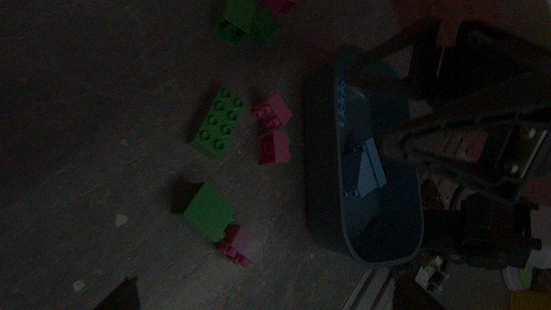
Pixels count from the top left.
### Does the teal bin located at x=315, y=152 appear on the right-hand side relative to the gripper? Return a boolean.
true

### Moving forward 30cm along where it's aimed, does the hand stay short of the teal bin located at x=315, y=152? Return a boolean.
false

